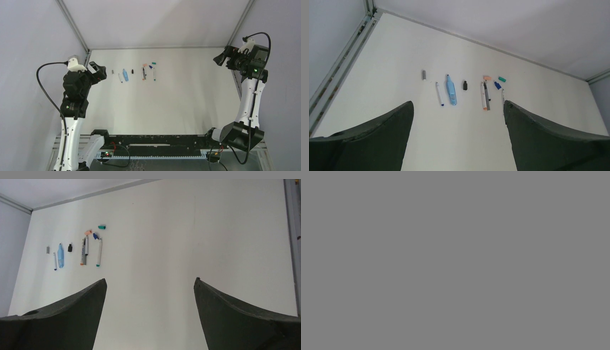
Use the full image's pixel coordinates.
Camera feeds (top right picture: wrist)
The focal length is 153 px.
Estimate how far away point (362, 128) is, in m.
0.082
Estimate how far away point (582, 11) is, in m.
0.549
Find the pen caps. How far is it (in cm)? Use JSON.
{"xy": [502, 79], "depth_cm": 63.8}
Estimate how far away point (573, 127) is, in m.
0.658
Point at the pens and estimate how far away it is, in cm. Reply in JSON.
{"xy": [451, 94], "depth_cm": 51.7}
